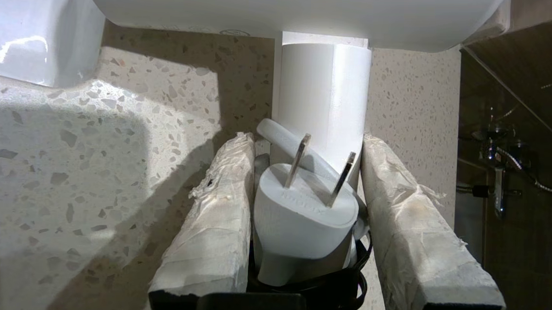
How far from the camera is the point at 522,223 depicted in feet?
2.96

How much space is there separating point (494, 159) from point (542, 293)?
58.5cm

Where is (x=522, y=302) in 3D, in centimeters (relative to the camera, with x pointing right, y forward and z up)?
(72.5, 88.4, -43.6)

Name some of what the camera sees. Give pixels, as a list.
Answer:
- black tie (352, 283)

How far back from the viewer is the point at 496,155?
0.58 meters

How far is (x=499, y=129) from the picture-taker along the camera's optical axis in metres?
0.58

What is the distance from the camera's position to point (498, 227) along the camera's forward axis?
36.93 inches

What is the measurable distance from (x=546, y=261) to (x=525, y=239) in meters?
0.07

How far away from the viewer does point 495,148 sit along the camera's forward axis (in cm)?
58.0

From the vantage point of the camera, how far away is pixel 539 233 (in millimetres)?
874

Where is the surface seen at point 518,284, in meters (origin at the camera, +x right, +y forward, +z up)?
(0.720, 0.894, -0.386)

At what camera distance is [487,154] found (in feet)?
1.91

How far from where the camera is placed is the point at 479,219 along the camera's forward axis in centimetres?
89.6
